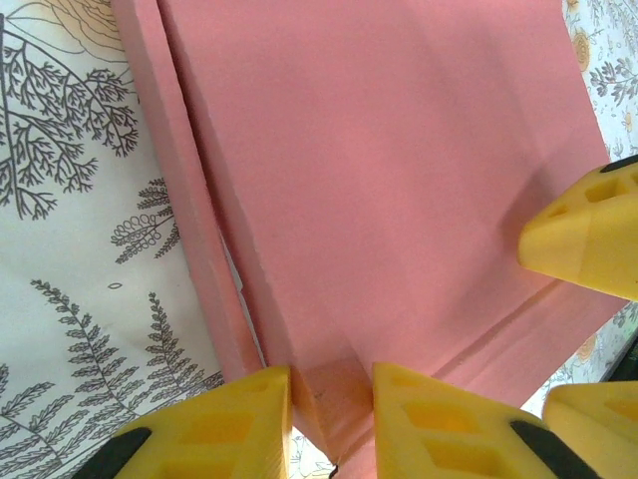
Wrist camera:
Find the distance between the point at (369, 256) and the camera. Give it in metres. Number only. 0.103
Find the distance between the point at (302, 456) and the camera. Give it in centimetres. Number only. 14.7
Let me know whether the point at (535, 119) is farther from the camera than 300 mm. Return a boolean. false
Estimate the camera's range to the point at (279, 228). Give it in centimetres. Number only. 9.1
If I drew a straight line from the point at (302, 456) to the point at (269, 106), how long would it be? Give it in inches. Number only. 5.0
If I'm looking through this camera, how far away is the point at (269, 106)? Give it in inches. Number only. 3.7
